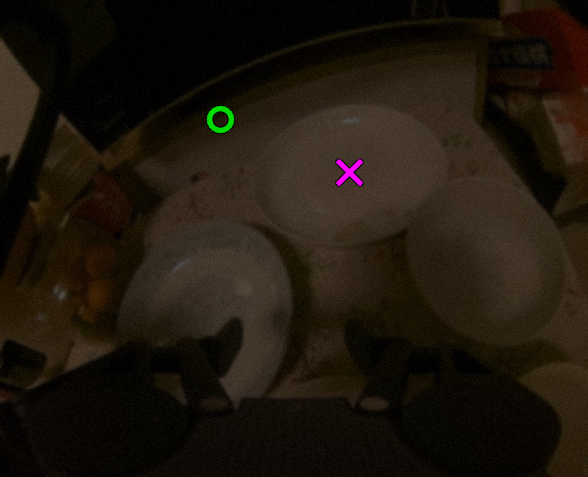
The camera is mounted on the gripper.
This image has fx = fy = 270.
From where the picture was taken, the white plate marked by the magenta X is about 25.4 cm away.
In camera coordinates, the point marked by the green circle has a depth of 27.6 cm.
